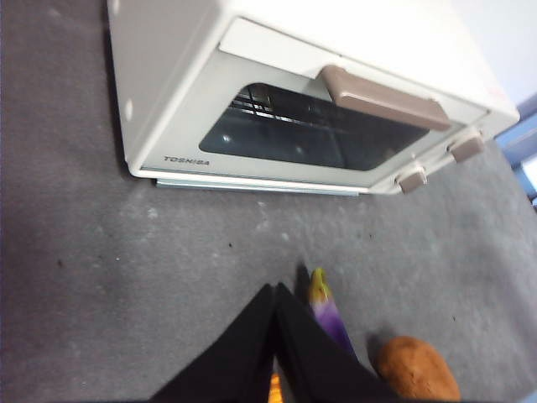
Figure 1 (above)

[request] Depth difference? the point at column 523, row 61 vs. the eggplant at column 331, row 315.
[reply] 24.1 in.
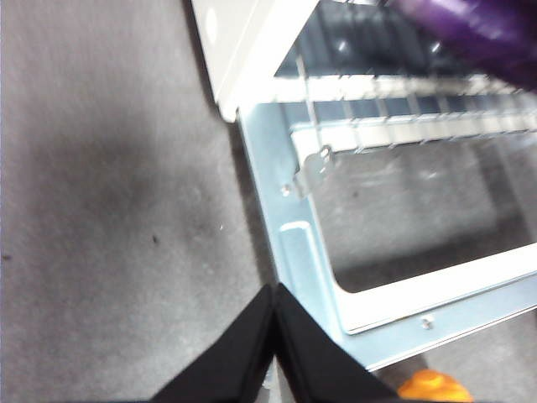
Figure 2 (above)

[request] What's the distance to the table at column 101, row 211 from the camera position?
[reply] 8.8 in.
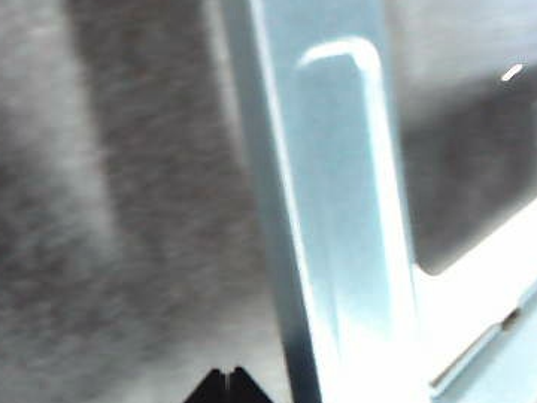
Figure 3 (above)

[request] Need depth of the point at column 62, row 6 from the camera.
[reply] 4.4 in.
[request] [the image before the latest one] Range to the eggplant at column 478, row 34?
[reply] 10.0 in.
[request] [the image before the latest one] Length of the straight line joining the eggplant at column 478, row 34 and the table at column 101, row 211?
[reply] 10.4 in.
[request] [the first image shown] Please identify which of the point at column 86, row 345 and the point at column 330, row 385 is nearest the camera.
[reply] The point at column 330, row 385.
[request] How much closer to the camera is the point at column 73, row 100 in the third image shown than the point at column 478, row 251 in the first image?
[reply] 21.4 in.
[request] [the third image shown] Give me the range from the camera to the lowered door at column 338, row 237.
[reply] 4.1 in.
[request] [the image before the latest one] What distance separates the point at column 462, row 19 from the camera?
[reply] 9.6 in.
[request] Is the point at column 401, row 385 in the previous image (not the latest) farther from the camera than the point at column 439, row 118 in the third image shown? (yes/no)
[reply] Yes.
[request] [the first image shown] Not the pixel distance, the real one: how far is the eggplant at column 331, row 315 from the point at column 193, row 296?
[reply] 5.0 in.
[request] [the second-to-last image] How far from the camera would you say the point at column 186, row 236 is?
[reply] 9.3 in.
